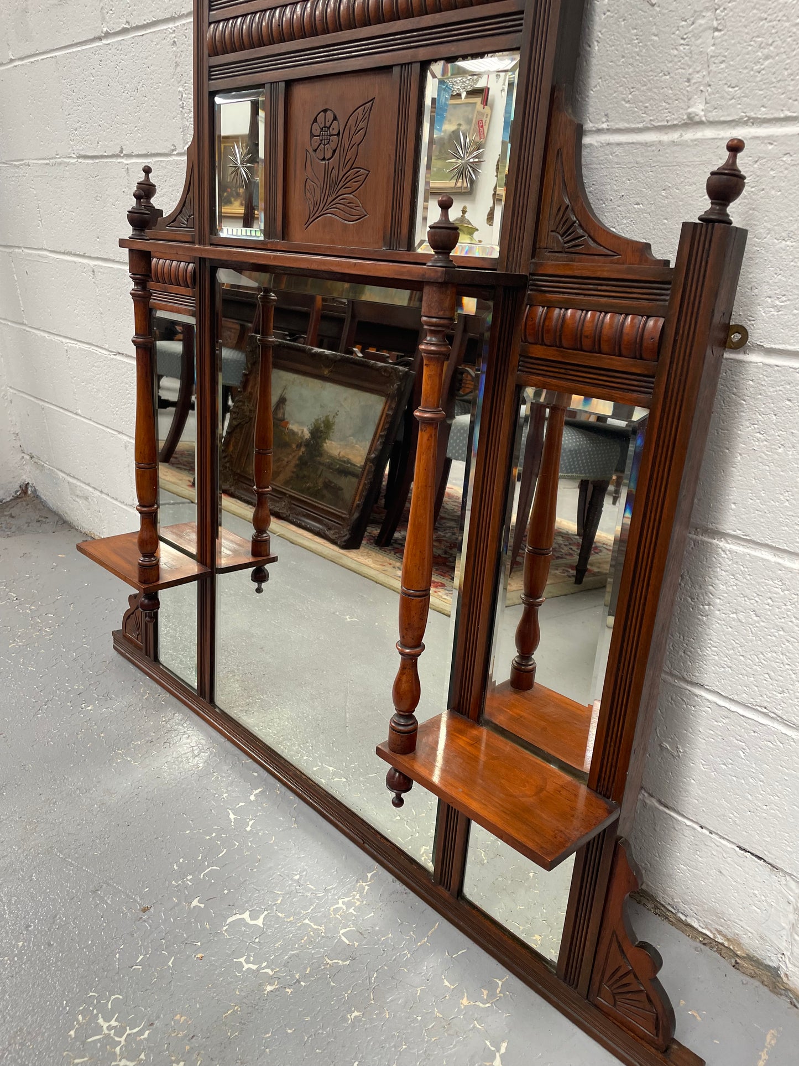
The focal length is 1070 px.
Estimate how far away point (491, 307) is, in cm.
113.0
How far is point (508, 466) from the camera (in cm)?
116.1
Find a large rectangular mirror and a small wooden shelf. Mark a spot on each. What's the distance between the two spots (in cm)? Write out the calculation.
Large rectangular mirror: pixel (338, 525), depth ≈ 140.3 cm
Small wooden shelf: pixel (505, 788), depth ≈ 112.3 cm
Offset in the image plane ≈ 33.6 cm
Depth offset = 140.3 − 112.3 = 28.0 cm
Total distance = √(offset in the image plane² + depth offset²) = √(33.6² + 28.0²) = 43.7 cm
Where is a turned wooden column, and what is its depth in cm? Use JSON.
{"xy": [420, 502], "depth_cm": 109.8}
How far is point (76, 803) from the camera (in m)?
1.433
